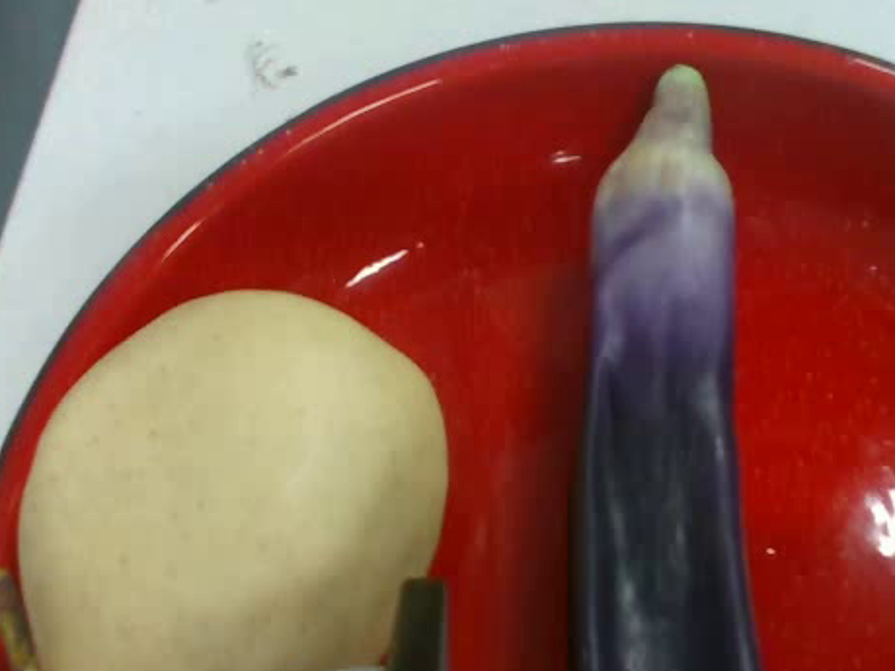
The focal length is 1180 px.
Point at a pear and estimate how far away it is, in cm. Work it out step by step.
Position in the image: (233, 519)
Opposite edges: (23, 601), (444, 420)
Size in the image = √((444 - 23)² + (601 - 420)²) = 458 px
Physical size ≈ 8.1 cm
Distance = focal length × physical size / size in the image = 1180 × 8.1 / 458 = 20.9 cm
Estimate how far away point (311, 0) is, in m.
0.32
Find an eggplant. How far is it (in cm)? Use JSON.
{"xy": [665, 465], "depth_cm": 21.9}
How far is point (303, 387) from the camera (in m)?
0.20
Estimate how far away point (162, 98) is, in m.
0.31
